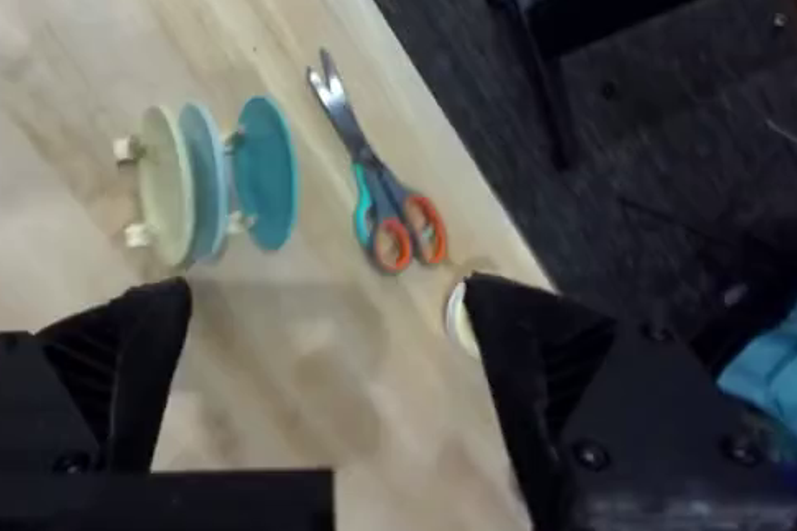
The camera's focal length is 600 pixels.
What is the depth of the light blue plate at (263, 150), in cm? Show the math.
Physical span: about 12.0 cm
Edge pixels: (264, 97), (264, 249)
Span in pixels = 249 - 97 = 152 px
Depth = focal length * physical span / span in pixels = 600 * 12.0 / 152 = 47.4 cm
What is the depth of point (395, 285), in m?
0.562
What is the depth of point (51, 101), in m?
0.461
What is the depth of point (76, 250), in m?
0.468
